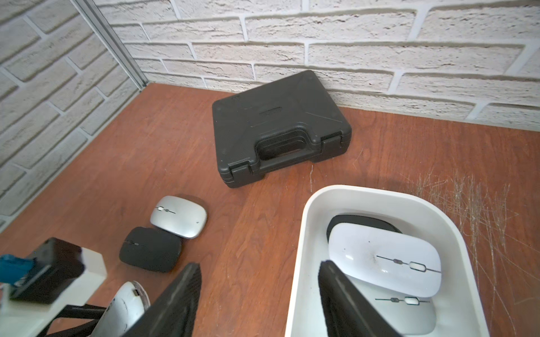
**How far to go forward till I'm level with the storage box at (377, 191)? (in cm)**
approx. 14.3 centimeters

**Does the storage box at (377, 191) appear on the left or right relative to the tool tip?**
right

